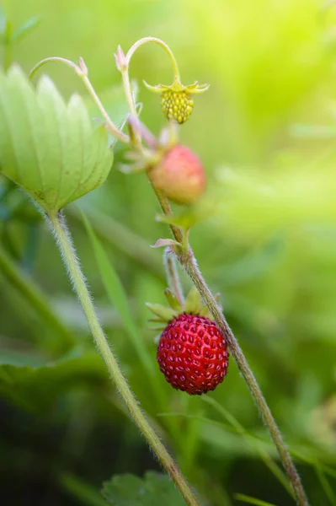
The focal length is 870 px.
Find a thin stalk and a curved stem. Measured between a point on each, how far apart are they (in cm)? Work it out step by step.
Thin stalk: pixel (90, 89), depth ~ 13.5 cm
Curved stem: pixel (218, 314), depth ~ 14.3 cm
Offset in the image plane ~ 4.1 cm
Depth offset = 14.3 - 13.5 = 0.8 cm
Straight-line distance = sqrt(offset in the image plane**2 + depth offset**2) = sqrt(4.1**2 + 0.8**2) = 4.2 cm
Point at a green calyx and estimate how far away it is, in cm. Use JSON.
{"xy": [178, 308], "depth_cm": 15.4}
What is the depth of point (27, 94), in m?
0.132
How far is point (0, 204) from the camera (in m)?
0.223
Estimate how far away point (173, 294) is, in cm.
15.3
